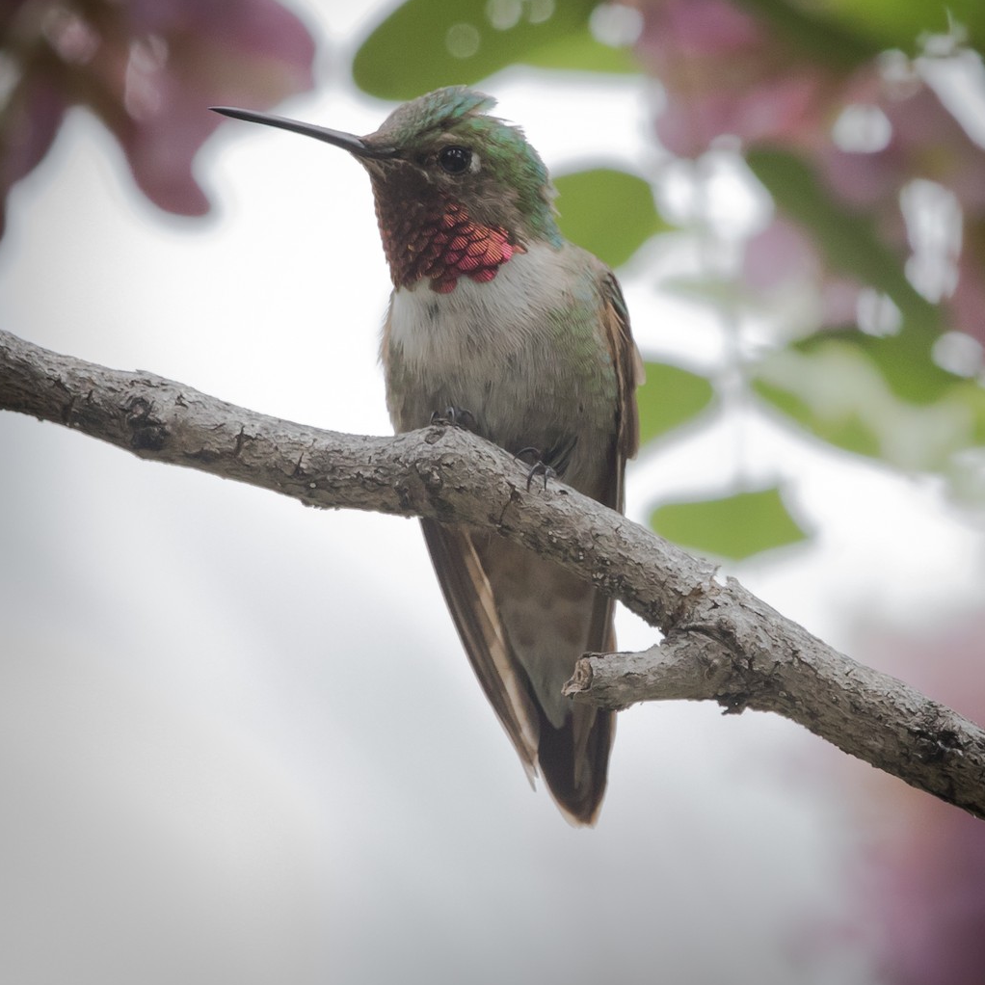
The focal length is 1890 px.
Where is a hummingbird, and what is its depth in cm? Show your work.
Position in the image: (508, 387)
Edges: (444, 93), (583, 820)
Apparent size = sqrt((583 - 444)^2 + (820 - 93)^2) = 740 px
Actual size: about 8.0 cm
Depth = focal length * actual size / apparent size = 1890 * 8.0 / 740 = 20.4 cm
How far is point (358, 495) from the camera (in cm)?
16.1
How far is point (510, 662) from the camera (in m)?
0.22
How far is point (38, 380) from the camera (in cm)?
15.0
